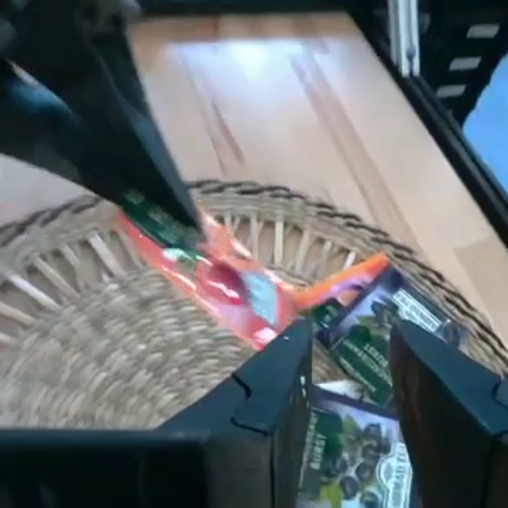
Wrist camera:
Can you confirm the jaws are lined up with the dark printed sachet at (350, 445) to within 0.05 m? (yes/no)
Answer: No.
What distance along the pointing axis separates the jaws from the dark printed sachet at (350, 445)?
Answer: The approach depth from the fingertips to the dark printed sachet at (350, 445) is about 83 mm.
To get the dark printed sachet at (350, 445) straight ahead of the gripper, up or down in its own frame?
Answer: To aim directly at the dark printed sachet at (350, 445), the end effector must shift, in its own frame, down.
